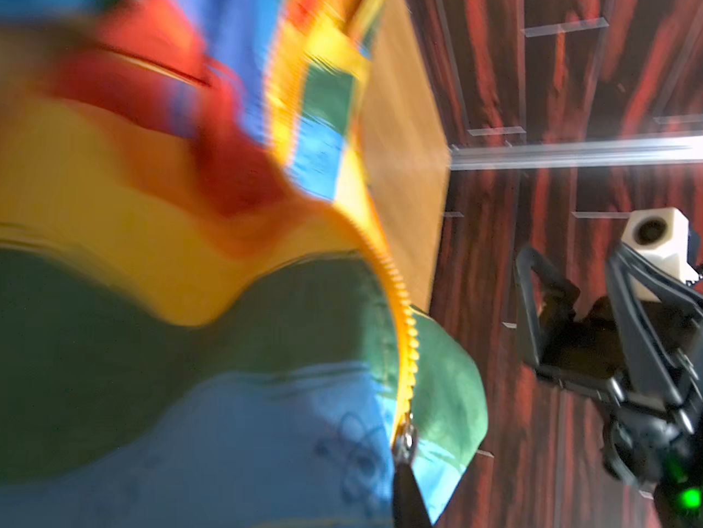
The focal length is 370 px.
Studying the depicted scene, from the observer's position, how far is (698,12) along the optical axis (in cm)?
46.4

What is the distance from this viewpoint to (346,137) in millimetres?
325

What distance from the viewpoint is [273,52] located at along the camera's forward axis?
267 mm

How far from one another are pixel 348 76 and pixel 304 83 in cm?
5.2

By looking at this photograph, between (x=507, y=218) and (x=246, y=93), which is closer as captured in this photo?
(x=246, y=93)

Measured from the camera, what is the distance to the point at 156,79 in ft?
0.579

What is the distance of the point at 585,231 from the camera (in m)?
0.708

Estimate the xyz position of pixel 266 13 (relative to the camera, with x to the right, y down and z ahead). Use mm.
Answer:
(-51, -145, 238)

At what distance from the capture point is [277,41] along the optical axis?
273 mm

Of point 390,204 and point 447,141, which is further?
point 447,141

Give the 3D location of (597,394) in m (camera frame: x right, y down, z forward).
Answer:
(0.157, 0.078, 0.222)

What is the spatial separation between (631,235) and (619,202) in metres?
0.545

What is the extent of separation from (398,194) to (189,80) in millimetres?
393

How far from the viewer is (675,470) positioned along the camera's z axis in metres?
0.236

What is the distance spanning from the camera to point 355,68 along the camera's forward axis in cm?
34.8

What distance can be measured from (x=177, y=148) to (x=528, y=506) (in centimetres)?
71.8

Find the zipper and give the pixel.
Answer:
(409, 340)

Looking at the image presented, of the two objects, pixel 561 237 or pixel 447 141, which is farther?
pixel 447 141
